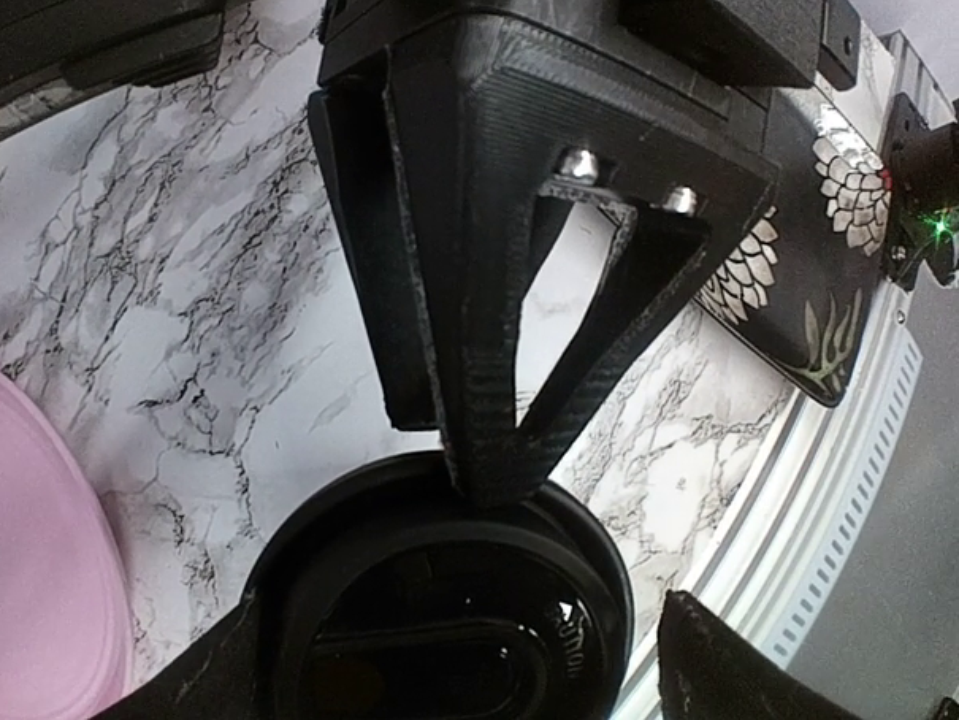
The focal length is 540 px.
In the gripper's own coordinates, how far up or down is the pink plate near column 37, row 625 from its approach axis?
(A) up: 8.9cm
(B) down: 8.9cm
(B) down: 8.9cm
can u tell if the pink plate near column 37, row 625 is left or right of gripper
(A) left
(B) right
(A) left
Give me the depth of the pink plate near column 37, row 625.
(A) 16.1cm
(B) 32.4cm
(A) 16.1cm
